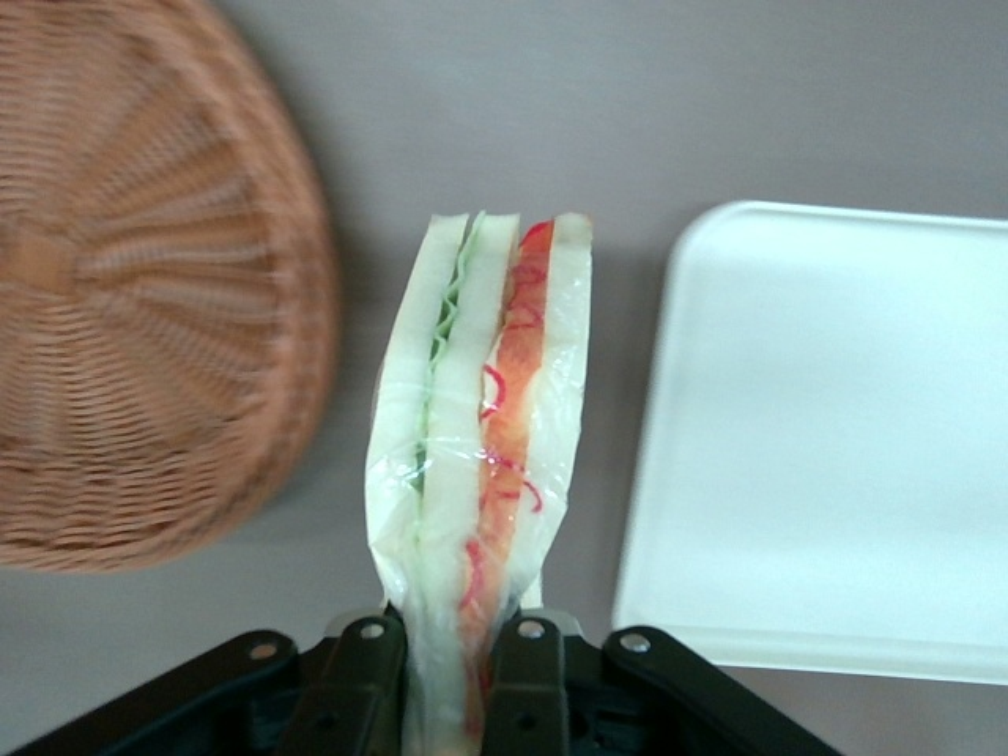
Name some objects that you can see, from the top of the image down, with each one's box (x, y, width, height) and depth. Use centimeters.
- brown wicker basket: [0, 0, 337, 570], 28.7 cm
- white plastic tray: [614, 203, 394, 481], 33.1 cm

